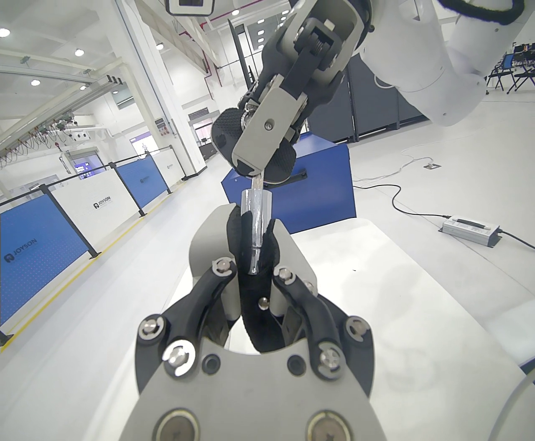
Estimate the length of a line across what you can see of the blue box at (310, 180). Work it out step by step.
Physical span: about 25.9 cm
Endpoints: (268, 189), (350, 173)
Span in the image = sqrt((350 - 268)^2 + (189 - 173)^2) = 84 px
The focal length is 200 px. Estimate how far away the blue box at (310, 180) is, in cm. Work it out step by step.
Distance = focal length * physical span / span in the image = 200 * 25.9 / 84 = 61.7 cm
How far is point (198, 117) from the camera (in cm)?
674.6
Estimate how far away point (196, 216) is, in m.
3.004
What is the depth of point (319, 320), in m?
0.069
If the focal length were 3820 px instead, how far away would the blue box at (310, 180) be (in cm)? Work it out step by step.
Distance = focal length * physical span / span in the image = 3820 * 25.9 / 84 = 1177.8 cm
